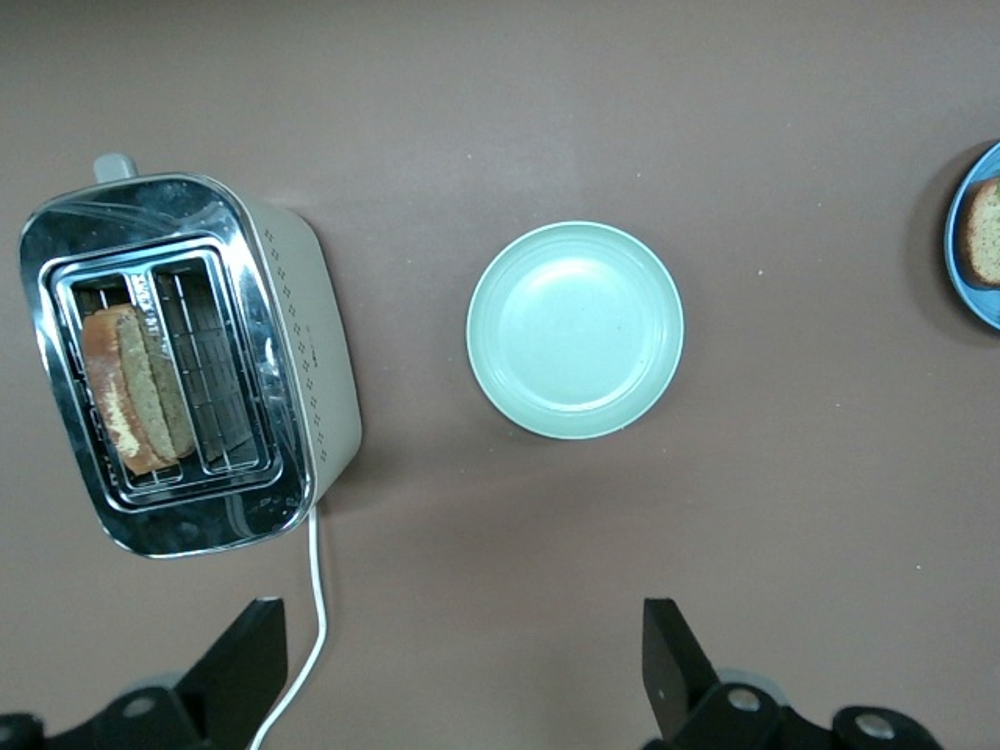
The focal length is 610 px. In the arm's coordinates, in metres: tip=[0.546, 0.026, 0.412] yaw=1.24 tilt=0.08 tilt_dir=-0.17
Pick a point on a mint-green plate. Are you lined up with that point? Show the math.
Mint-green plate: pixel (575, 328)
Spot straight below the gripper: (488, 375)
Error right in the picture ≈ 0.083 m
Error up in the picture ≈ 0.041 m
Picture right, in the arm's axes = (cos(yaw), sin(yaw)) = (cos(1.24), sin(1.24)) = (0.325, 0.946)
Picture up, in the arm's axes = (-sin(yaw), cos(yaw)) = (-0.946, 0.325)
Move = error right · picture right + error up · picture up = 0.083 · (0.325, 0.946) + 0.041 · (-0.946, 0.325) = (-0.012, 0.092) m
New position = tip + move = (0.546, 0.026) + (-0.012, 0.092) = (0.534, 0.118) m
Distance to move = √((-0.012)² + 0.092²) = 0.093 m
Lined up (within 0.02 m)? 0.093 ≥ 0.02, so no
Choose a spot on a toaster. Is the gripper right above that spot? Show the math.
Toaster: pixel (188, 367)
Spot straight below the gripper: (488, 375)
Error right in the picture ≈ -0.199 m
Error up in the picture ≈ 0.033 m
Picture right, in the arm's axes = (cos(yaw), sin(yaw)) = (cos(1.24), sin(1.24)) = (0.325, 0.946)
Picture up, in the arm's axes = (-sin(yaw), cos(yaw)) = (-0.946, 0.325)
Move = error right · picture right + error up · picture up = -0.199 · (0.325, 0.946) + 0.033 · (-0.946, 0.325) = (-0.096, -0.178) m
New position = tip + move = (0.546, 0.026) + (-0.096, -0.178) = (0.450, -0.152) m
Distance to move = √((-0.096)² + (-0.178)²) = 0.202 m
Lined up (within 0.02 m)? 0.202 ≥ 0.02, so no
